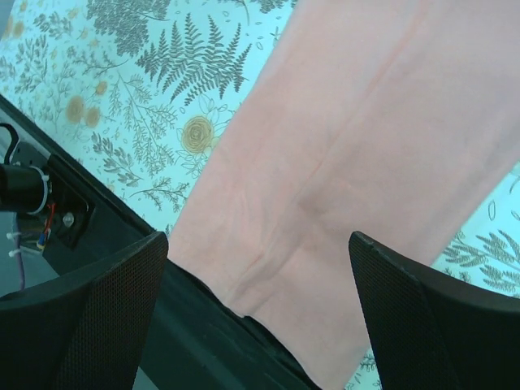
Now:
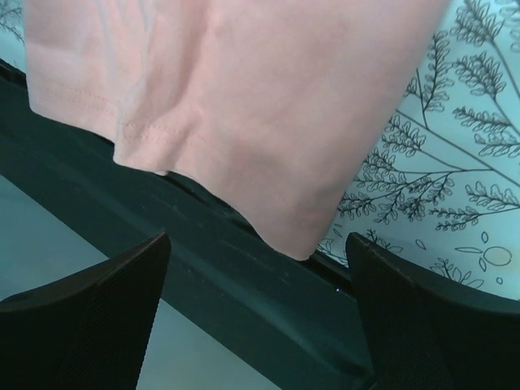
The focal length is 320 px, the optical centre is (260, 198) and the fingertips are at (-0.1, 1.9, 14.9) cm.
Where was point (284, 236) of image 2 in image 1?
[325, 375]
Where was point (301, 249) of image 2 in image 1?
[336, 387]
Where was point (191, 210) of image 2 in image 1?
[247, 345]
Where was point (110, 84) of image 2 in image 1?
[222, 252]
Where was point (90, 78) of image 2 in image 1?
[211, 246]
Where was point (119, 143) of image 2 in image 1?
[230, 293]
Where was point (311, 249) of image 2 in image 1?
[341, 388]
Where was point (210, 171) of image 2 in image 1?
[280, 322]
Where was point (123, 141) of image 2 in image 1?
[234, 293]
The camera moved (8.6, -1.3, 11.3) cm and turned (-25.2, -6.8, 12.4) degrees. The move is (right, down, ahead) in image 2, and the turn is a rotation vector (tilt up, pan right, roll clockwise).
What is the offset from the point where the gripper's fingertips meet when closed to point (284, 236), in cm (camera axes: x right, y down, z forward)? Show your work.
Same point in image 1: (325, 375)
Lens distortion: small
Without the rotation = (325, 375) rotated by (25.2, 6.8, -12.4) degrees = (375, 203)
Parallax in x = 375 - 284 = 91 px
Pixels from centre = 375 - 260 = 115 px
Depth = (focal length × move right - pixels from centre × move ahead) / parallax = (320 × 8.6 - 115 × 11.3) / 91 = (2752 - 1299.5) / 91 = 1452.5 / 91 = 16.0 cm
Right of the camera = (x - centre x) × depth / focal length = (284 - 260) × 16.0 / 320 = 1.2 cm
Down from the camera = (y - centre y) × depth / focal length = (236 - 198) × 16.0 / 320 = 1.9 cm
From the fingertips = (right, down, depth) - fingertips = (1.2, 1.9, 16.0) - (-0.1, 1.9, 14.9) = (1.3, 0.0, 1.1) cm
If I closed now, would that point be between the fingertips? maybe
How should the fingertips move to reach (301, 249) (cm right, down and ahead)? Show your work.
Same point in image 1: (336, 387)
Lens distortion: small
Without the rotation = (336, 387) rotated by (25.2, 6.8, -12.4) degrees = (386, 211)
Parallax in x = 386 - 301 = 85 px
Pixels from centre = 386 - 260 = 126 px
Depth = (focal length × move right - pixels from centre × move ahead) / parallax = (320 × 8.6 - 126 × 11.3) / 85 = (2752 - 1423.8) / 85 = 1328.2 / 85 = 15.6 cm
Right of the camera = (x - centre x) × depth / focal length = (301 - 260) × 15.6 / 320 = 2.0 cm
Down from the camera = (y - centre y) × depth / focal length = (249 - 198) × 15.6 / 320 = 2.5 cm
From the fingertips = (right, down, depth) - fingertips = (2.0, 2.5, 15.6) - (-0.1, 1.9, 14.9) = (2.1, 0.6, 0.7) cm
If I closed now, would that point be between the fingertips? maybe
